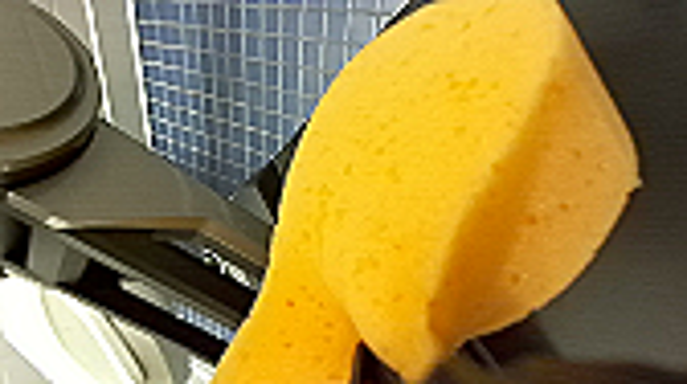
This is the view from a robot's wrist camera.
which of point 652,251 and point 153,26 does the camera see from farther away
point 153,26
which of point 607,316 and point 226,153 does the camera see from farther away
point 226,153
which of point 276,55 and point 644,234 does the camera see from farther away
point 276,55
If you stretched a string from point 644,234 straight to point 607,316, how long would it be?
roughly 63 millimeters
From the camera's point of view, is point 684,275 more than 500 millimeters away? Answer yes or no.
no
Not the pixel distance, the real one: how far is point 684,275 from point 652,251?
roughly 21 millimeters
